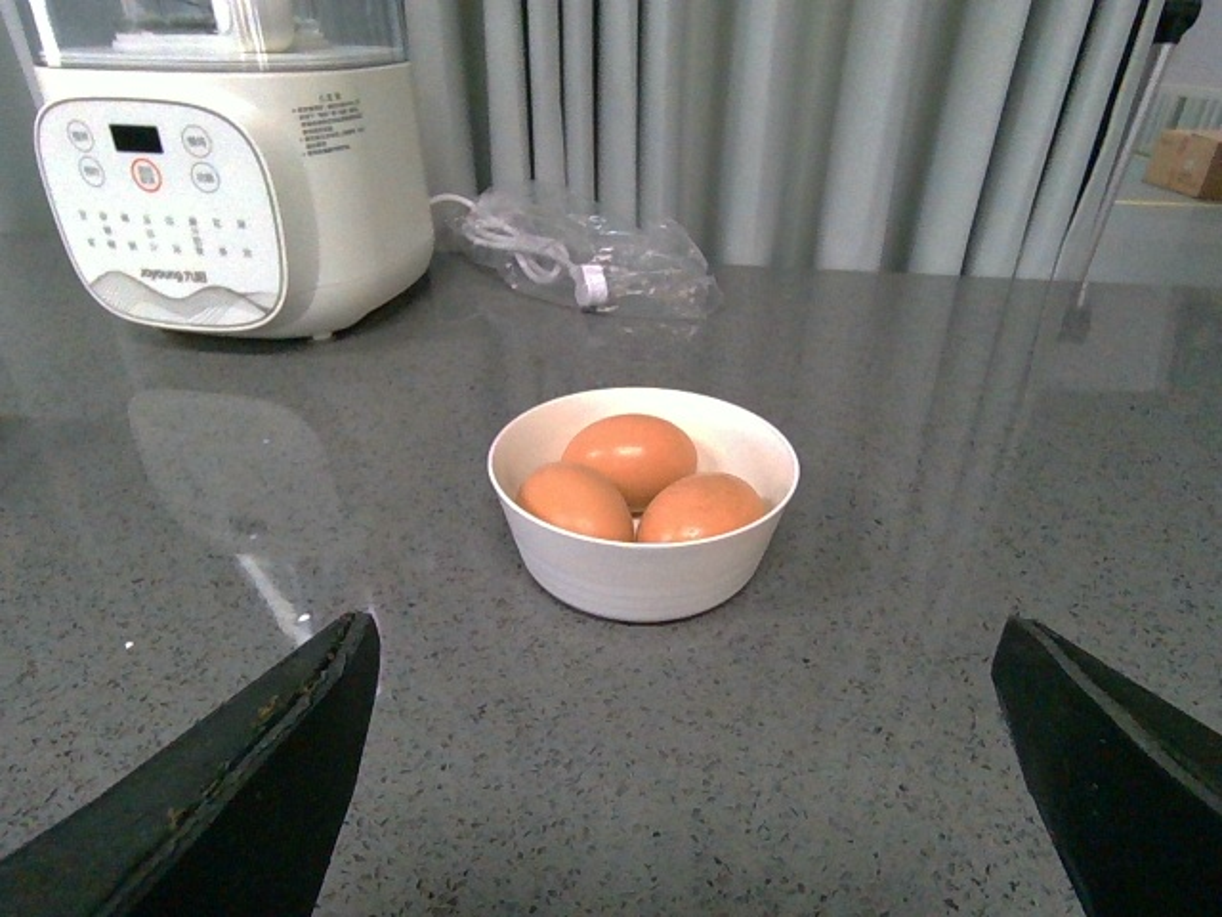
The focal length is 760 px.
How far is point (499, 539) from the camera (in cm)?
32.1
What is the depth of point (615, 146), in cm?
64.8
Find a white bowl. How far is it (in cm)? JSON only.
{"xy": [642, 583], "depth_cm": 25.5}
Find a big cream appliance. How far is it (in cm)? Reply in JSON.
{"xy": [226, 144], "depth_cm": 41.0}
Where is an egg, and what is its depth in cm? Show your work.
Pixel: (707, 505)
Endpoints: (640, 520), (755, 492)
Span in the image = sqrt((755 - 640)^2 + (520 - 492)^2) = 118 px
Actual span ≈ 4.4 cm
Distance from the camera = focal length * actual span / span in the image = 760 * 4.4 / 118 = 28.3 cm
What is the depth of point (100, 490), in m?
0.35
